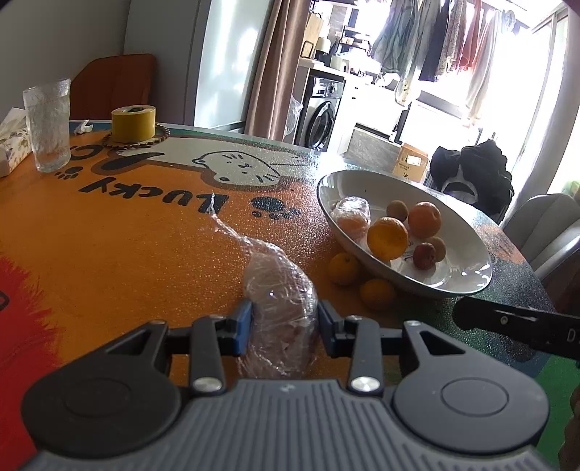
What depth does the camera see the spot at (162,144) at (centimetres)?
37.8 centimetres
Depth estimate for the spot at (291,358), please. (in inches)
4.5 inches
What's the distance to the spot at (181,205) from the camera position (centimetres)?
25.6 centimetres
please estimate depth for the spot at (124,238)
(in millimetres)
202 millimetres
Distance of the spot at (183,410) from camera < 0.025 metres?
No
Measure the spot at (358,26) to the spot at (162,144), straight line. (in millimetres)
2838 millimetres
